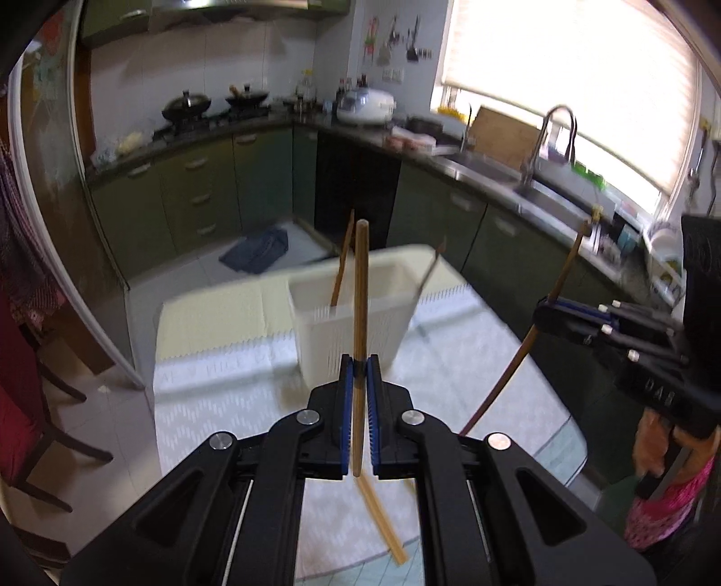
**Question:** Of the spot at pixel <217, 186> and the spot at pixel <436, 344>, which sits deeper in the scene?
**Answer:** the spot at pixel <217, 186>

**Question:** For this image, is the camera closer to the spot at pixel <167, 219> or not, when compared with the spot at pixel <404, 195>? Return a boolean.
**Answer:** false

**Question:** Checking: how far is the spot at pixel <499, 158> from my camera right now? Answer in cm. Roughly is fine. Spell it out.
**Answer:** one hundred eleven centimetres

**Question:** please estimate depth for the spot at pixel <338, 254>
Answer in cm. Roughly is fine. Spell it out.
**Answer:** one hundred seventy-two centimetres

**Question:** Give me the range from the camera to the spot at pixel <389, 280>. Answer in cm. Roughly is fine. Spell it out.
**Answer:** thirty-three centimetres

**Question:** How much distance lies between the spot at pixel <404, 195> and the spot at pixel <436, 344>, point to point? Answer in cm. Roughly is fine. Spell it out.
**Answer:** eighty-two centimetres

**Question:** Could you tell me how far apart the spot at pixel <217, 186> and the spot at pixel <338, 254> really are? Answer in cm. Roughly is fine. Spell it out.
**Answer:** eighty-seven centimetres

